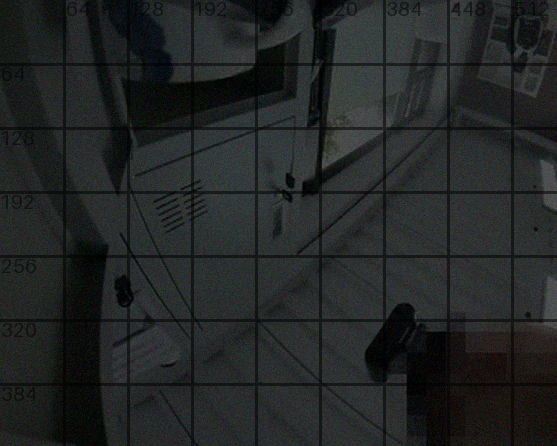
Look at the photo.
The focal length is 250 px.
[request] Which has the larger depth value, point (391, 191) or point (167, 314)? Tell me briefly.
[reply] The more distant is point (391, 191).
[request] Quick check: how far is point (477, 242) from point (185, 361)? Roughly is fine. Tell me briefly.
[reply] My estimate is 8 feet.
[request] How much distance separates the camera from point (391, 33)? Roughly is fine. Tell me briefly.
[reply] About 5 feet from the camera.
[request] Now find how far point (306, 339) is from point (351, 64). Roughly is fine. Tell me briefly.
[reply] Just about 6 feet.
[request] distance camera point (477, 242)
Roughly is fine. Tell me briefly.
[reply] About 7 feet from the camera.
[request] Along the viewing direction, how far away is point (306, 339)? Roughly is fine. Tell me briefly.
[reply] It's roughly 5 feet from the lens.
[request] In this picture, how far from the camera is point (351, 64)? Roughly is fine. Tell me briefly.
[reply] Roughly 5 feet from the viewpoint.
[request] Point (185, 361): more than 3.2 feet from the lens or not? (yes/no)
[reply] yes
